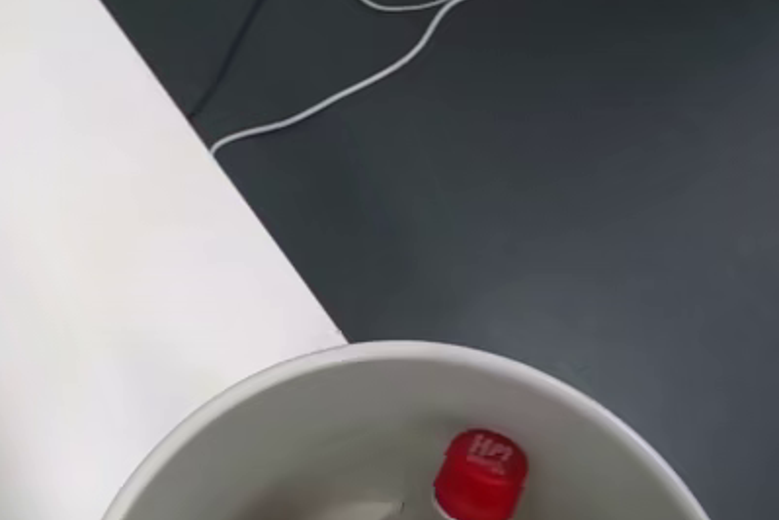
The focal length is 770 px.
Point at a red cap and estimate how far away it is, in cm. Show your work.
Position in the image: (477, 476)
Opposite edges: (443, 464), (520, 494)
Apparent size = sqrt((520 - 443)^2 + (494 - 464)^2) = 83 px
Real size ≈ 2.9 cm
Distance = focal length * real size / apparent size = 770 * 2.9 / 83 = 26.9 cm
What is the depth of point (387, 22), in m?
1.471
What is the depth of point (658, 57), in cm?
140.6
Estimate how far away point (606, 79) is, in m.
1.398
